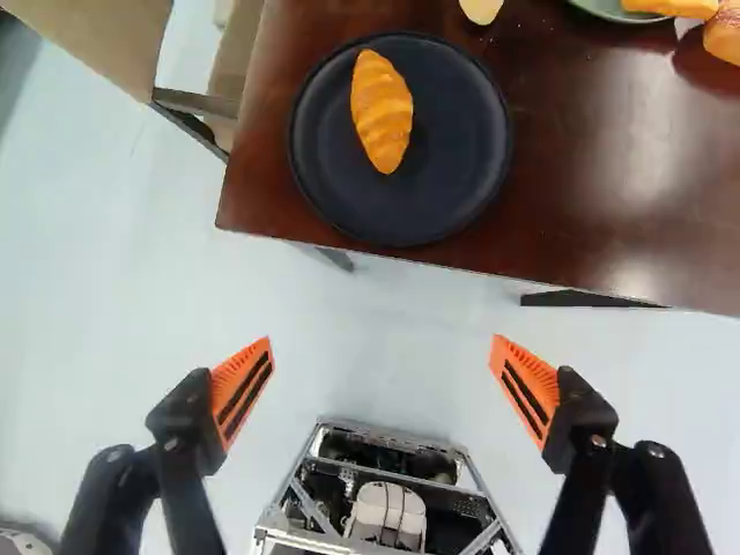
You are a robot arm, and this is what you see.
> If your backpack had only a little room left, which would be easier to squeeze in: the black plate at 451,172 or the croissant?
the croissant
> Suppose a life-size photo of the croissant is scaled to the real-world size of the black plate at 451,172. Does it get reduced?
no
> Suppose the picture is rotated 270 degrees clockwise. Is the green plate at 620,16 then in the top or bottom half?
top
